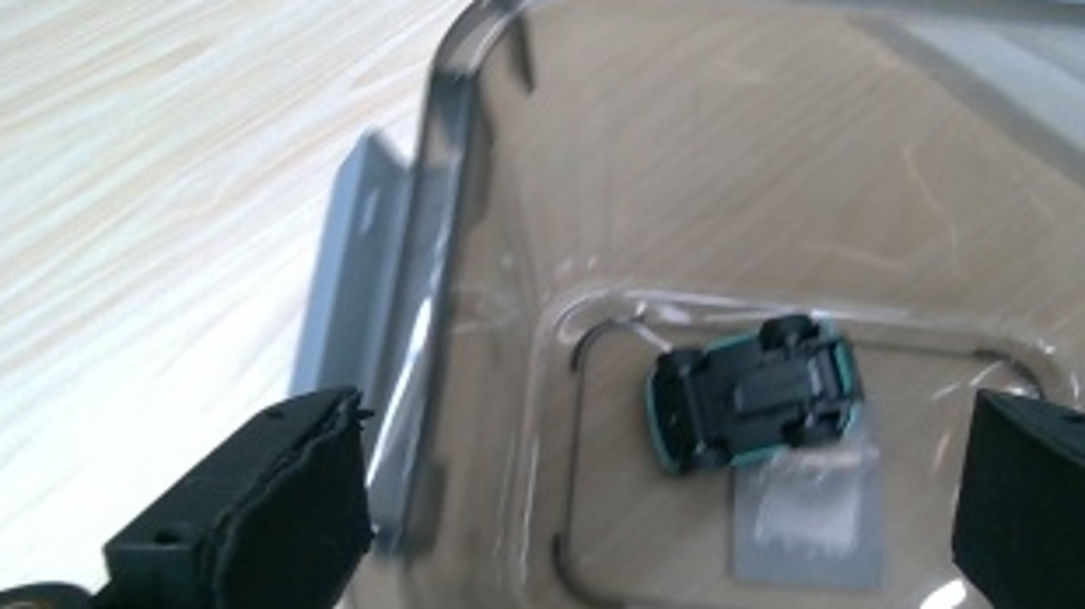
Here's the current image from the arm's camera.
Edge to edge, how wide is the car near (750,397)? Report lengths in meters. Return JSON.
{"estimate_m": 0.04}

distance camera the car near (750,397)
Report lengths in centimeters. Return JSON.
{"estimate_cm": 23}

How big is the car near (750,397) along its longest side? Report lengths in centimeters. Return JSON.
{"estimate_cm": 7}

